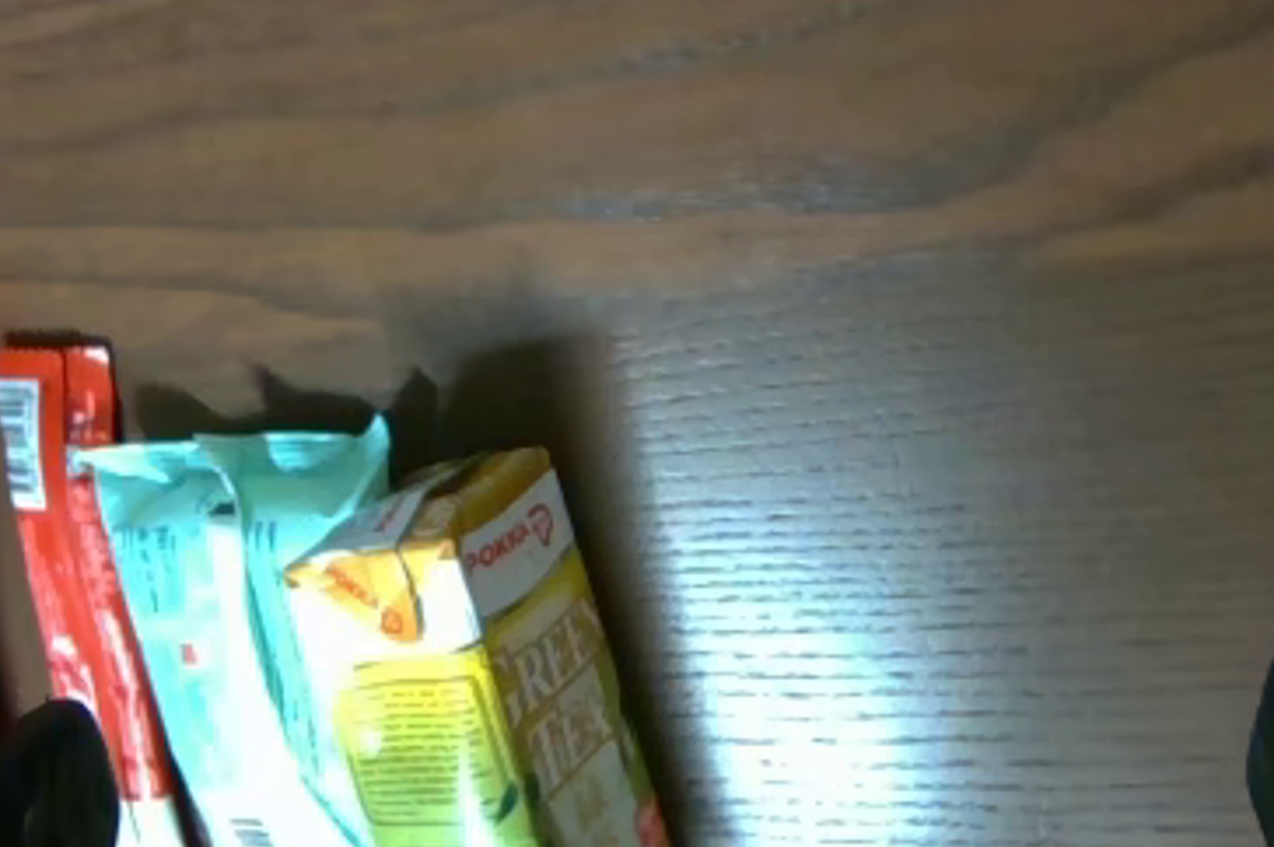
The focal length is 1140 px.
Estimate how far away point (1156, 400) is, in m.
0.219
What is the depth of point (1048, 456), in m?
0.227
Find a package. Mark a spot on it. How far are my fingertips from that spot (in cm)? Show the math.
Where the fingertips would meet: at (648, 779), depth ≈ 9.5 cm
Package: at (463, 666), depth ≈ 21.0 cm
Ahead = object depth − fingertip depth = 21.0 − 9.5 = 11.5 cm
Right of the fingertips ≈ -3.4 cm
Down from the fingertips ≈ 2.1 cm
Distance = √(ahead² + right² + down²) = √(11.5² + (-3.4)² + 2.1²) = 12.2 cm
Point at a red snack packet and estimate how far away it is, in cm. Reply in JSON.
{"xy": [50, 386], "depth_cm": 28.0}
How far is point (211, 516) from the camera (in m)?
0.253
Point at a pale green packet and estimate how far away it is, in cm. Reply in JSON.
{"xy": [222, 505], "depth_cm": 25.3}
